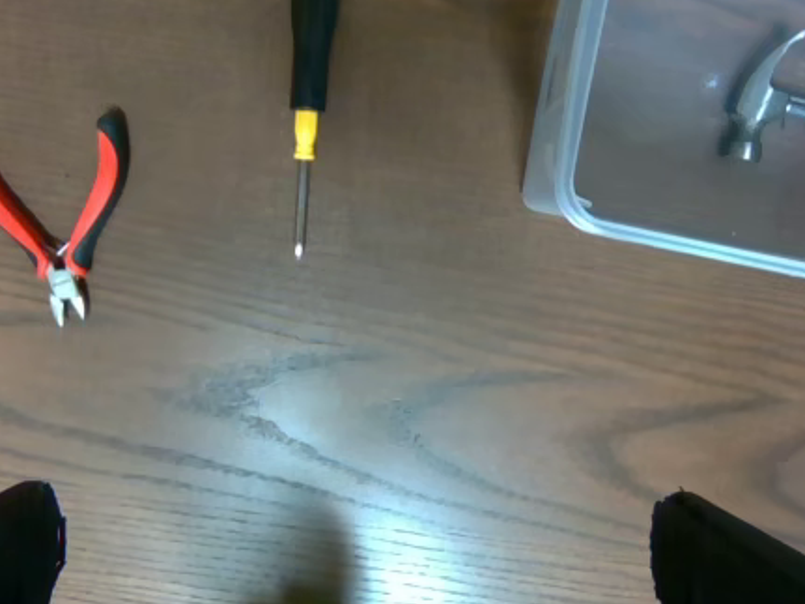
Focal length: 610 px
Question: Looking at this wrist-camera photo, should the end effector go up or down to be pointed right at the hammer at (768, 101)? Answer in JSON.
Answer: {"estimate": "up"}

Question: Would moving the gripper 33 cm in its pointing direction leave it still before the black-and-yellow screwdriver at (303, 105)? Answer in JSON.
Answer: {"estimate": false}

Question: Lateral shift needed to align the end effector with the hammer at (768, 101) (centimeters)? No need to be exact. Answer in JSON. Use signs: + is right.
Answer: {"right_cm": 21}

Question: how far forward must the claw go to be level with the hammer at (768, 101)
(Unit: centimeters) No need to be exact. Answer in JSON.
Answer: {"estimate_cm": 25}

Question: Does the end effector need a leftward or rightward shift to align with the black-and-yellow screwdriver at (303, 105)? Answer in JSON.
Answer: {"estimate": "left"}

